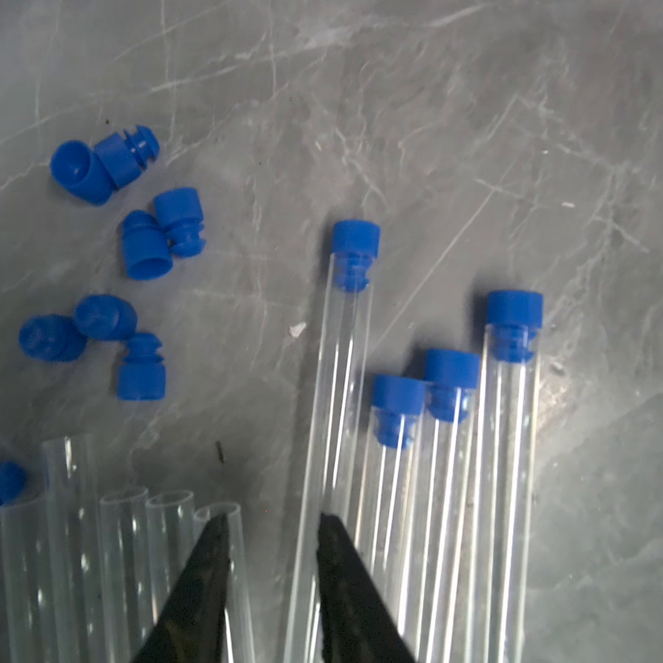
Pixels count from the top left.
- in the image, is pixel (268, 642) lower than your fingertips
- Yes
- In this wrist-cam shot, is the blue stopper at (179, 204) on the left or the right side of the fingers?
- Left
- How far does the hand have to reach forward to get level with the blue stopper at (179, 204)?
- 7.4 cm
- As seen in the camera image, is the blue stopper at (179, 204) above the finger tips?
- Yes
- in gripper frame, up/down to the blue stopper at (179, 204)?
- Up by 5.5 cm
